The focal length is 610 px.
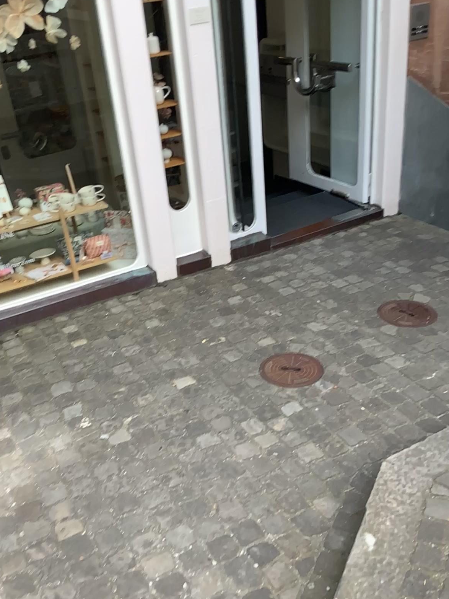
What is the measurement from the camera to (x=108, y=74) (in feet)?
10.7

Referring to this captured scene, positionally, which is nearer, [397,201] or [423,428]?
[423,428]

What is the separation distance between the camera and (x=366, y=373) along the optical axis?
9.55ft

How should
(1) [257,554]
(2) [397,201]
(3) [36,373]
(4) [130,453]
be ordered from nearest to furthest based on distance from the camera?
(1) [257,554]
(4) [130,453]
(3) [36,373]
(2) [397,201]

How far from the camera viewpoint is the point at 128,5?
3.12 m

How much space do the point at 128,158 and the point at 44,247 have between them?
1115 millimetres

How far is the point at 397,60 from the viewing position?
4.17 metres

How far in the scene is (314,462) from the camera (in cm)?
236

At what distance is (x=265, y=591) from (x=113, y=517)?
1.98 ft

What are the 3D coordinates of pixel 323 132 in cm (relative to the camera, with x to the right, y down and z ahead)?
(77, -131, 482)

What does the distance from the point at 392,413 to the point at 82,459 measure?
1297 millimetres

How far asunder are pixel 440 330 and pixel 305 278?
92 cm

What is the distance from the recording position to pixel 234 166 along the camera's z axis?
4031 mm

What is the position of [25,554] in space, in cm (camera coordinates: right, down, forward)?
(-66, 84, 198)

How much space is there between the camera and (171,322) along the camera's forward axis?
11.3 feet

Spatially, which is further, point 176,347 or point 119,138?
point 119,138

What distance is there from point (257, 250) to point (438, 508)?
256 cm

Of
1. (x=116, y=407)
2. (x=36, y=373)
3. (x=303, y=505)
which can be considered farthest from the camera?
(x=36, y=373)

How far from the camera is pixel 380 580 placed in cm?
172

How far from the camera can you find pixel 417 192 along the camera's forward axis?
15.6 feet

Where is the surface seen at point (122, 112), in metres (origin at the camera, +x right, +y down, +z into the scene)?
(-0.57, -1.04, 3.37)

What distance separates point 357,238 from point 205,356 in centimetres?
180

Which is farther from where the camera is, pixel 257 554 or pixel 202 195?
pixel 202 195
